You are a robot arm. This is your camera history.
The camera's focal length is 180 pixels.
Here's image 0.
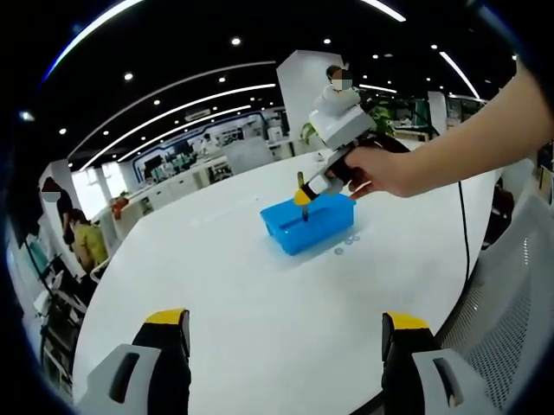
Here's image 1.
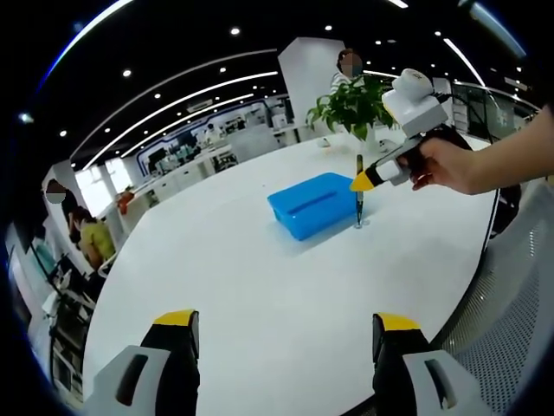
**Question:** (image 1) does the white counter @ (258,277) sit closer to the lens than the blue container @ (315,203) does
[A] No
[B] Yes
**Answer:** B

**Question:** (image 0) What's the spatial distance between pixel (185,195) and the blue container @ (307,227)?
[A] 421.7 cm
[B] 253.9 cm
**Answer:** B

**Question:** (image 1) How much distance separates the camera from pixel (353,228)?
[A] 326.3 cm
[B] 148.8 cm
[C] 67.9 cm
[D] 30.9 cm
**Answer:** D

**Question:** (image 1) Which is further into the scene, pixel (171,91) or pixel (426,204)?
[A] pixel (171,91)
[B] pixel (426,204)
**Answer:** A

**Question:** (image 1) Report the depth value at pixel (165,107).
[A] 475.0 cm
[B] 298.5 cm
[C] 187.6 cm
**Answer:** B

